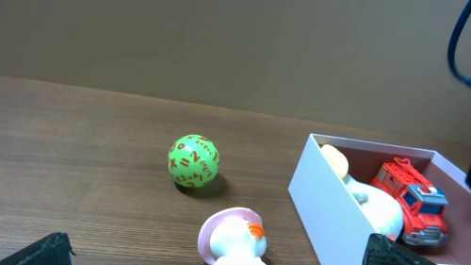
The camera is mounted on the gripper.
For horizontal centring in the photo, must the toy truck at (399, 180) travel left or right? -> left
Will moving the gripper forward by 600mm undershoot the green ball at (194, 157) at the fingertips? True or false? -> False.
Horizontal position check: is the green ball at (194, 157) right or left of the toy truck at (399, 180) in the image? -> left
